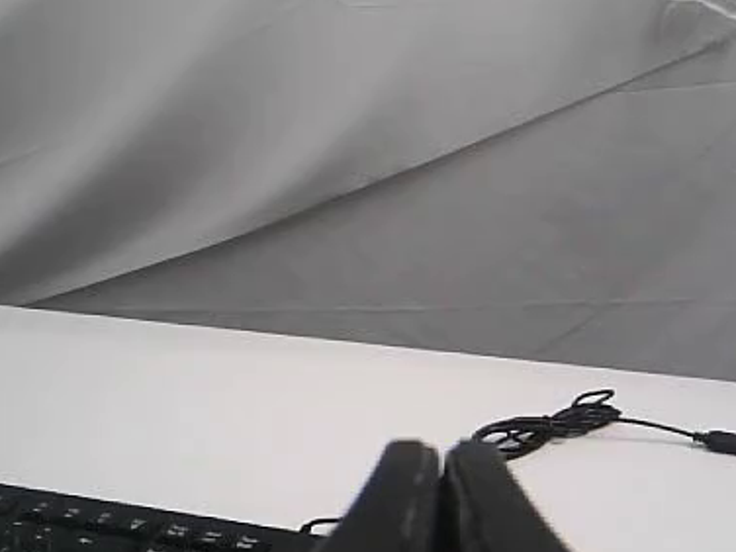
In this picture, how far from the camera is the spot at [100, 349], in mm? 782 mm.
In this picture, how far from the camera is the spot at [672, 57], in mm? 987 mm.
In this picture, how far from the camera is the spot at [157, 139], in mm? 1145 mm.
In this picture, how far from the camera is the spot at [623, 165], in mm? 1037 mm.
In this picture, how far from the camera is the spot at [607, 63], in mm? 1004 mm.
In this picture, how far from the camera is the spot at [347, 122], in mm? 1085 mm.
